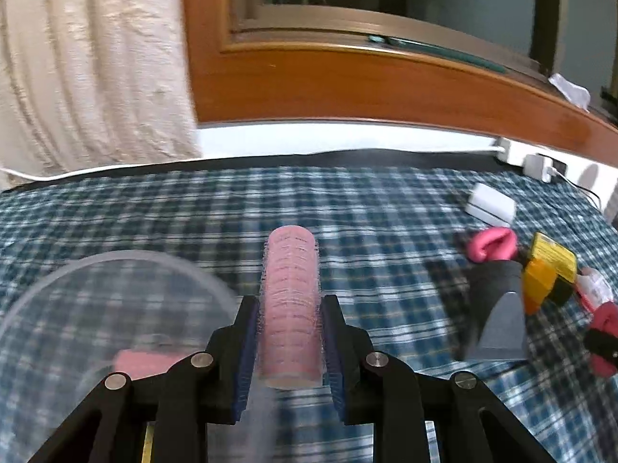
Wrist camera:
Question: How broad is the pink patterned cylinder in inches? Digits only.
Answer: 0.8

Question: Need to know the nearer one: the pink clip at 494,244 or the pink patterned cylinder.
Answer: pink patterned cylinder

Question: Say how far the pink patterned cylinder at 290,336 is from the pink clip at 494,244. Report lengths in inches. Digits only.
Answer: 9.8

